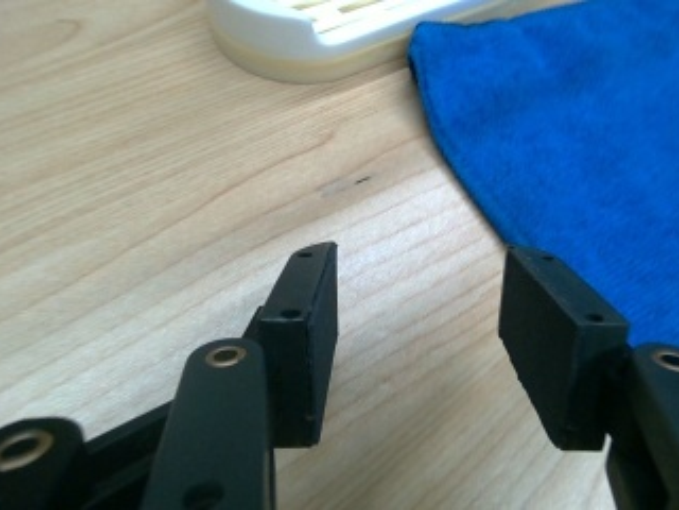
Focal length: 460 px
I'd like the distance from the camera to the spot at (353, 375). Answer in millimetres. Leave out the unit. 118
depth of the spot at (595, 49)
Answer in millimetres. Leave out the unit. 193
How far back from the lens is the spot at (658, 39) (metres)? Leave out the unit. 0.20
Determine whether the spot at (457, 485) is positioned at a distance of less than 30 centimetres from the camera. Yes
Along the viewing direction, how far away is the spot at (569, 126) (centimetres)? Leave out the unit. 17
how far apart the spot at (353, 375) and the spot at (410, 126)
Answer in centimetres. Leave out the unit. 9
